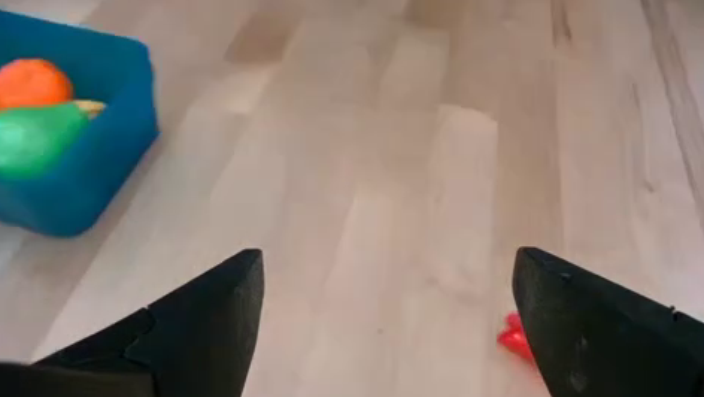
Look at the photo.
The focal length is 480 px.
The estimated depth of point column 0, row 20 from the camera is 32 cm.
